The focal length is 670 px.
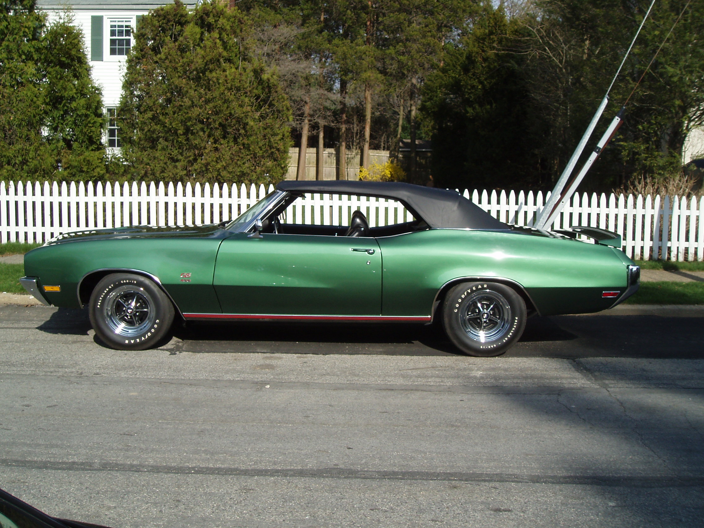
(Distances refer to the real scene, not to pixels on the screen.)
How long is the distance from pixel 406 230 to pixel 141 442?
354 cm

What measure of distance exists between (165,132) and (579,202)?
9.23 m

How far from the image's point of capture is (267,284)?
583 centimetres

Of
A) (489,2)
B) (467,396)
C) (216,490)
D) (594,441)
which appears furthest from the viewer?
(489,2)

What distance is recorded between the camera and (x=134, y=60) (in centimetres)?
1452

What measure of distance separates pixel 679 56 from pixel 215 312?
11696 mm

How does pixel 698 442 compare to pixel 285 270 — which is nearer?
pixel 698 442

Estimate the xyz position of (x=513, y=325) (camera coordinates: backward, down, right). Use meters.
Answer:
(-5.98, 0.55, 1.45)

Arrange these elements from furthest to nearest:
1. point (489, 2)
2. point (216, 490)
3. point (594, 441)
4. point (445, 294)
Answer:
1. point (489, 2)
2. point (445, 294)
3. point (594, 441)
4. point (216, 490)

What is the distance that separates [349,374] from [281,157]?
10093 millimetres

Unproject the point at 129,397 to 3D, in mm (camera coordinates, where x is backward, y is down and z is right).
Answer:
(-4824, 965, -1606)

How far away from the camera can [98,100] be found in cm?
1492

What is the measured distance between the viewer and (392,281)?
5844mm

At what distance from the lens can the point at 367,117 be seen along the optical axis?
35.1 meters

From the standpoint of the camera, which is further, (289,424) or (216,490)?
(289,424)

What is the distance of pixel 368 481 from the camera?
139 inches

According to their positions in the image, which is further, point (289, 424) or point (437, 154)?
point (437, 154)

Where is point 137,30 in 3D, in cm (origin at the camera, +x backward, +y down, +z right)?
(-1470, -515, -473)

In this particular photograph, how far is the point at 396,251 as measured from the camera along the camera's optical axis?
5898mm

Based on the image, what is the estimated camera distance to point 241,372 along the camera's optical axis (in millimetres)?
5484

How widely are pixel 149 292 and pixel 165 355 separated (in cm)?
59

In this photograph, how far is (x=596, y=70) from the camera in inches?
620

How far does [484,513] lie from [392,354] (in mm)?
2986
